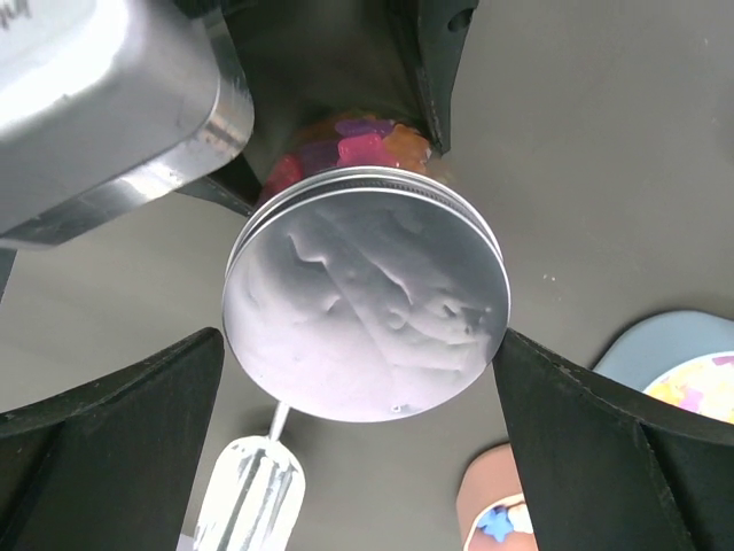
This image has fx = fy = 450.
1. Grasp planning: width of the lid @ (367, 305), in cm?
About 7.8 cm.
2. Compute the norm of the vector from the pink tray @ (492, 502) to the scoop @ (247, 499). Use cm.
About 15.6 cm.
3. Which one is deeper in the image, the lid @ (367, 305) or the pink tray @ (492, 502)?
The pink tray.
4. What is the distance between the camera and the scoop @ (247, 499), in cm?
About 28.5 cm.
